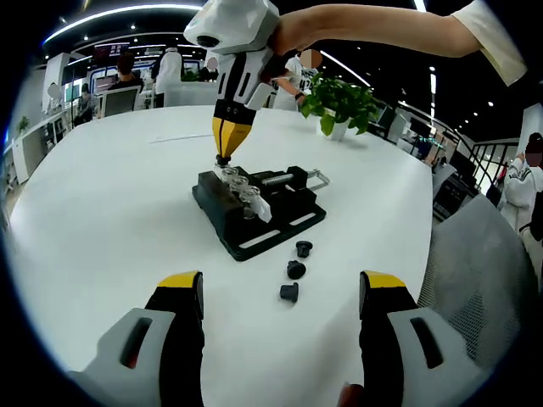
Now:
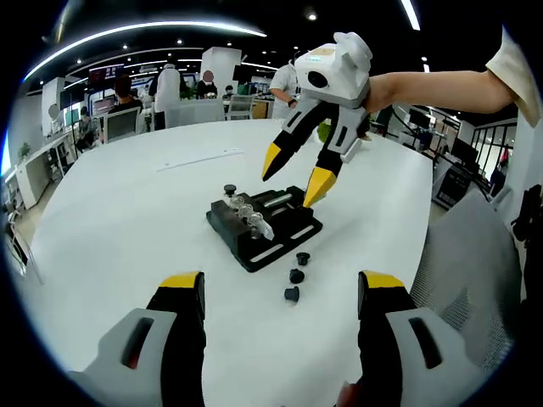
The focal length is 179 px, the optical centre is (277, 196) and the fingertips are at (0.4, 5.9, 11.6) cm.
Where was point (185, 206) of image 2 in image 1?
[172, 179]
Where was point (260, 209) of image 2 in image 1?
[257, 184]
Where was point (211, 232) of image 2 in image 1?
[196, 209]
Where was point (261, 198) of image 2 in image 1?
[258, 176]
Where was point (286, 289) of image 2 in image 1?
[283, 286]
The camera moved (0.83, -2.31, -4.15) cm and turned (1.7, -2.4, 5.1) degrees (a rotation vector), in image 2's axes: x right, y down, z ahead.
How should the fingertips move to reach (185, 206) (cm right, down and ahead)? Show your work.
Same point in image 1: (172, 179)
Lens distortion: too large to triangulate
Estimated depth ≈ 30.7 cm
Right of the camera ≈ -17.5 cm
Down from the camera ≈ 1.8 cm
Offset = (right, down, depth) - fingertips = (-17.5, 1.8, 30.7) - (0.4, 5.9, 11.6) = (-17.9, -4.1, 19.1) cm
Between the fingers? no
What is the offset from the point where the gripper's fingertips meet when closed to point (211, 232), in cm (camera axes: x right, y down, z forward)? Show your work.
Same point in image 1: (196, 209)
Lens distortion: too large to triangulate
Estimated depth ≈ 25.9 cm
Right of the camera ≈ -10.1 cm
Down from the camera ≈ 5.5 cm
Offset = (right, down, depth) - fingertips = (-10.1, 5.5, 25.9) - (0.4, 5.9, 11.6) = (-10.5, -0.4, 14.3) cm
Between the fingers? no
